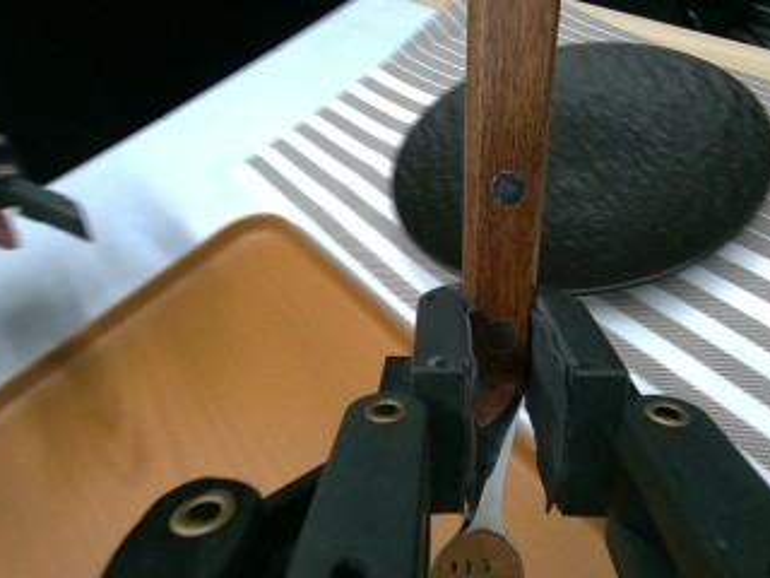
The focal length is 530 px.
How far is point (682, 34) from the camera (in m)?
0.38
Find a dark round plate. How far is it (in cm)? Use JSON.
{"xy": [662, 133], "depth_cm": 30.3}
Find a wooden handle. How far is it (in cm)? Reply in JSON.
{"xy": [513, 25], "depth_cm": 7.4}
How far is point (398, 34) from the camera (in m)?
0.46
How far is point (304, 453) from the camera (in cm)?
24.1
